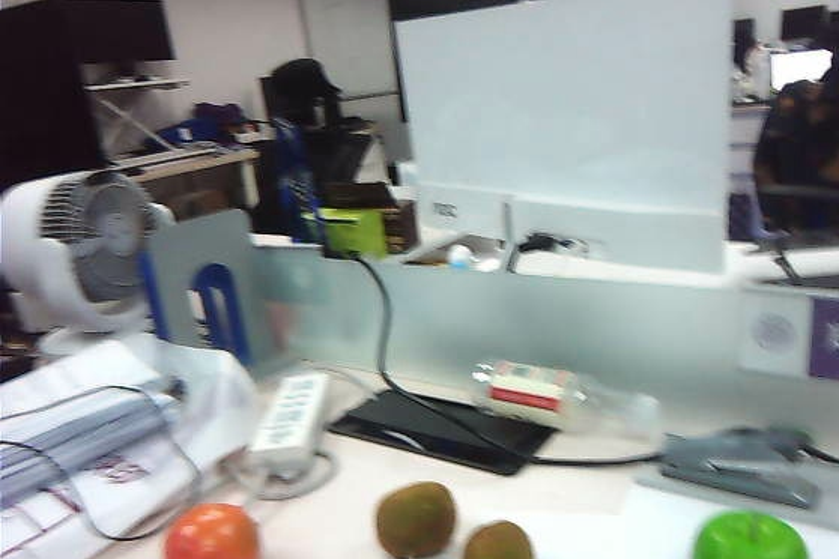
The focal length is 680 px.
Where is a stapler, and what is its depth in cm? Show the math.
Pixel: (746, 462)
Edge pixels: (737, 492), (751, 429)
Size in pixels = √((751 - 737)² + (492 - 429)²) = 65 px
Physical size ≈ 5.8 cm
Depth = focal length · physical size / size in pixels = 680 · 5.8 / 65 = 60.7 cm
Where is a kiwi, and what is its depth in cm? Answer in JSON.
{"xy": [499, 558], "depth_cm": 51.0}
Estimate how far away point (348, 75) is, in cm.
536.9
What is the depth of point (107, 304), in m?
1.049
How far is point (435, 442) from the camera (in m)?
0.755
